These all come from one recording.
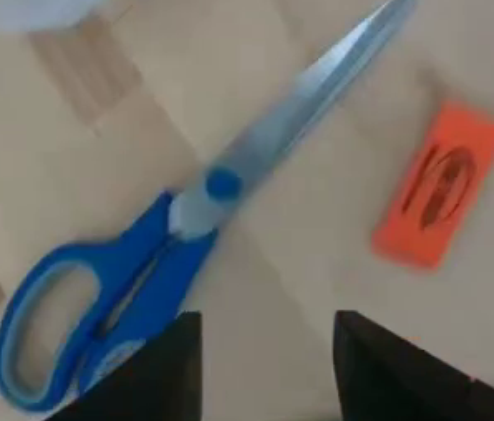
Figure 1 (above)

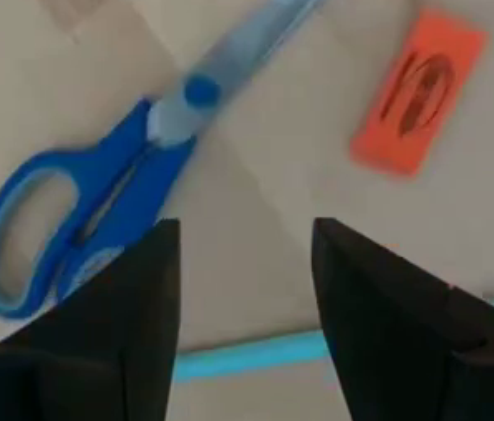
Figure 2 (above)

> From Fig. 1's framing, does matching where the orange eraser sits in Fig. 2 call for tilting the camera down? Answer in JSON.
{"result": "yes"}
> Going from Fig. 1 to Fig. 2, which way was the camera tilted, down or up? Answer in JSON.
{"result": "down"}
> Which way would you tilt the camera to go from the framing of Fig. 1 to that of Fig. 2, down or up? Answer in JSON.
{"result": "down"}
